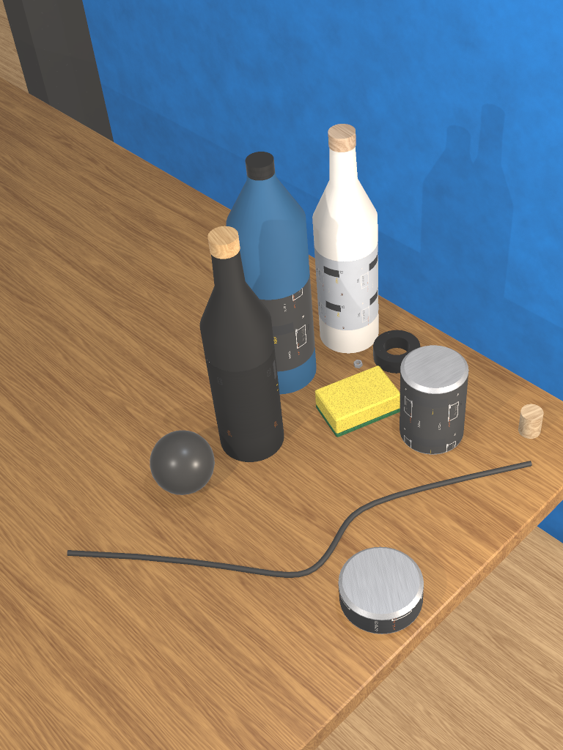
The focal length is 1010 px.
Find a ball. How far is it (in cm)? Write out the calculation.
Location: (182, 462)
Edge pixels: (167, 434), (196, 491)
Size in the image = √((196 − 167)² + (491 − 434)²) = 64 px
True size ≈ 7.0 cm
Depth = focal length × true size ÷ size in the image = 1010 × 7.0 ÷ 64 = 110.5 cm
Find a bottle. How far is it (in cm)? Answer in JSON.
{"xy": [278, 266], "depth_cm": 110.5}
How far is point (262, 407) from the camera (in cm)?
111.6
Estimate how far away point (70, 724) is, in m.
0.96
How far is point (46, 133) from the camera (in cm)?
171.1
